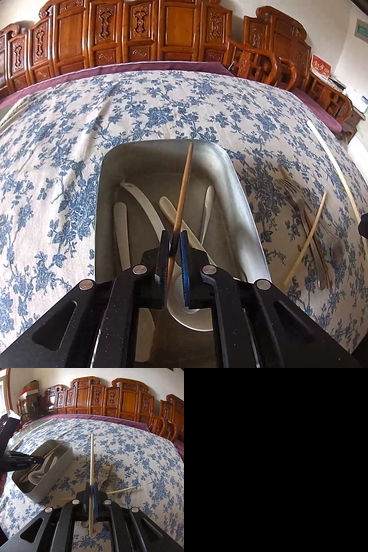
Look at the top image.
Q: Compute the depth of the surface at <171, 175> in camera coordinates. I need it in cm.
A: ~20.7 centimetres.
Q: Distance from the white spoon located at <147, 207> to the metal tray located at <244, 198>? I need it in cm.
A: ~9.4 centimetres.
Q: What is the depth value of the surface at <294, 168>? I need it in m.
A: ~0.261 metres.
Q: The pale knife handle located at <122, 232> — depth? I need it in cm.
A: ~15.5 centimetres.
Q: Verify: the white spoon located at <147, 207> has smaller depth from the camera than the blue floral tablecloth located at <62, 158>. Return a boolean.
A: True
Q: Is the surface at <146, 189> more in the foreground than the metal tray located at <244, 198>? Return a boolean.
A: False
